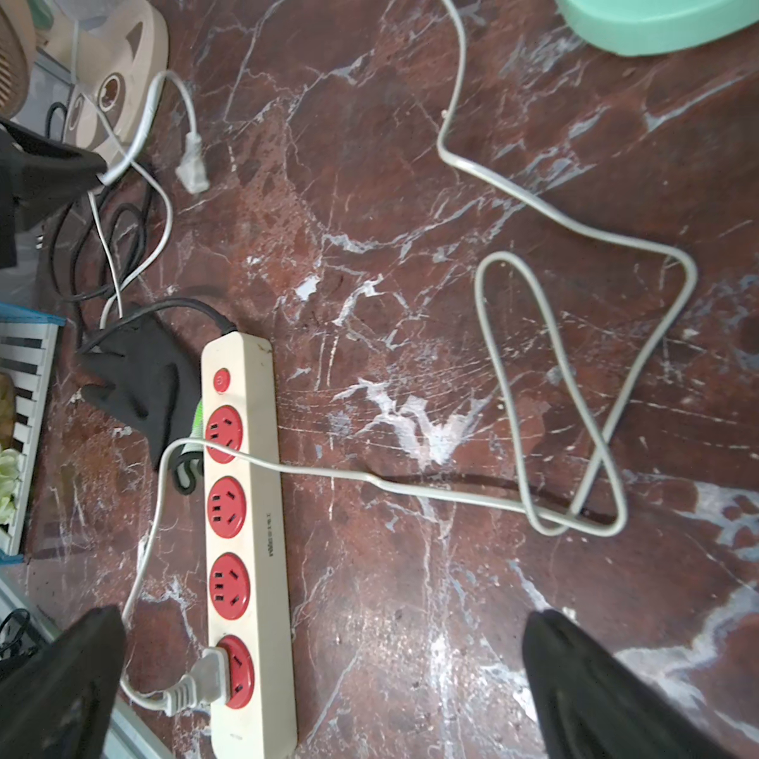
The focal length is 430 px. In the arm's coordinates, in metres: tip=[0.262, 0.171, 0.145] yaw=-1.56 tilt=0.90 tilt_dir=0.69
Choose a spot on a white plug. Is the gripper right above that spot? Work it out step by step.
White plug: pixel (206, 680)
Going straight down, the gripper lands at: (504, 545)
Offset right in the picture ≈ -0.156 m
Offset up in the picture ≈ -0.080 m
Picture right, in the arm's axes = (cos(yaw), sin(yaw)) = (cos(-1.56), sin(-1.56)) = (0.011, -1.000)
Picture up, in the arm's axes = (-sin(yaw), cos(yaw)) = (1.000, 0.011)
Move = offset right · picture right + offset up · picture up = -0.156 · (0.011, -1.000) + (-0.080) · (1.000, 0.011) = (-0.082, 0.155) m
Goal = tip + move = (0.262, 0.171) + (-0.082, 0.155) = (0.180, 0.326) m
Distance to move = √((-0.082)² + 0.155²) = 0.175 m
Lined up (within 0.02 m)? 0.175 ≥ 0.02, so no
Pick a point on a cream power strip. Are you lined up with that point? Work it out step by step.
Cream power strip: pixel (243, 525)
Going straight down, the gripper lands at: (504, 545)
Offset right in the picture ≈ -0.149 m
Offset up in the picture ≈ 0.000 m
Picture right, in the arm's axes = (cos(yaw), sin(yaw)) = (cos(-1.56), sin(-1.56)) = (0.011, -1.000)
Picture up, in the arm's axes = (-sin(yaw), cos(yaw)) = (1.000, 0.011)
Move = offset right · picture right + offset up · picture up = -0.149 · (0.011, -1.000) + 0.000 · (1.000, 0.011) = (-0.002, 0.149) m
Goal = tip + move = (0.262, 0.171) + (-0.002, 0.149) = (0.260, 0.320) m
Distance to move = √((-0.002)² + 0.149²) = 0.149 m
Lined up (within 0.02 m)? 0.149 ≥ 0.02, so no
